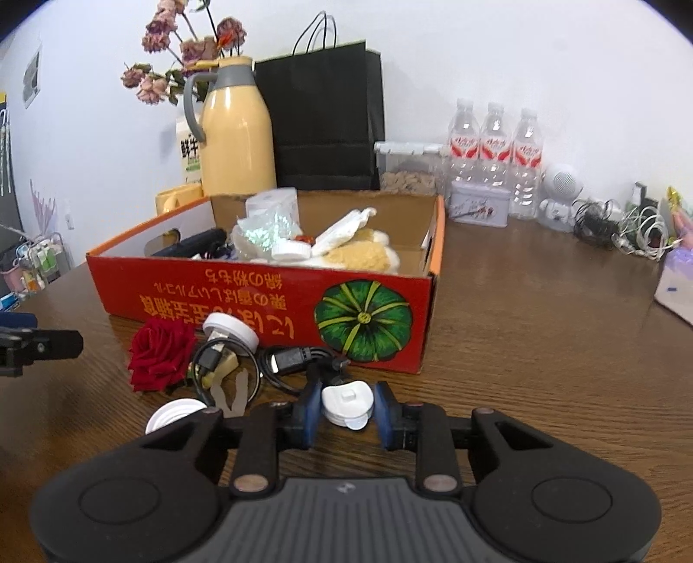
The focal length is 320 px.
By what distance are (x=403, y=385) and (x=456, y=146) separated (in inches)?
20.38

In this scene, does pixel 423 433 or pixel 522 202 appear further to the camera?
pixel 522 202

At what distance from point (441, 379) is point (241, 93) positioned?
1.784ft

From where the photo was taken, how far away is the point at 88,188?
1010 millimetres

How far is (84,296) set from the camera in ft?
1.08

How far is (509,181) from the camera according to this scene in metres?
0.53

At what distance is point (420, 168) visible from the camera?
1.647ft

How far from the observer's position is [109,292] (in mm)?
260

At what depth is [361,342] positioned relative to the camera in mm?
202

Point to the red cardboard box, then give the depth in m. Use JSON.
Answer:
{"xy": [243, 303], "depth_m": 0.212}

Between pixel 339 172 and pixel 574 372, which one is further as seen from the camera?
pixel 339 172

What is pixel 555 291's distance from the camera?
1.000 ft

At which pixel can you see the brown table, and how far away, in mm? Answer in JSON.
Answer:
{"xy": [542, 355], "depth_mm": 216}

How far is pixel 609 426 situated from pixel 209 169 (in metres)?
0.63

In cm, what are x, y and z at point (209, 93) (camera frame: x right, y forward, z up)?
(-24.3, 43.5, 38.6)

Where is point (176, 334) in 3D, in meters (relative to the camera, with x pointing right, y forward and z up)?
(-0.118, 0.200, -0.016)

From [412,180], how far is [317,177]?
0.19 meters

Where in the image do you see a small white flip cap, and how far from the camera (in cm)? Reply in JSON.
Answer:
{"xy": [347, 397], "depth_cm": 13.9}

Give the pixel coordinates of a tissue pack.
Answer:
[676,282]

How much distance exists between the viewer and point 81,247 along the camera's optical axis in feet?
4.05

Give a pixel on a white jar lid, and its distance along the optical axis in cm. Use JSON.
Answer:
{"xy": [232, 330], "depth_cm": 19.9}

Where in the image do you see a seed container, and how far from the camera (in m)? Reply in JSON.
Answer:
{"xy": [409, 171], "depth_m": 0.513}

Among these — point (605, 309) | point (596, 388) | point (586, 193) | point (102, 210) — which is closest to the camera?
point (596, 388)
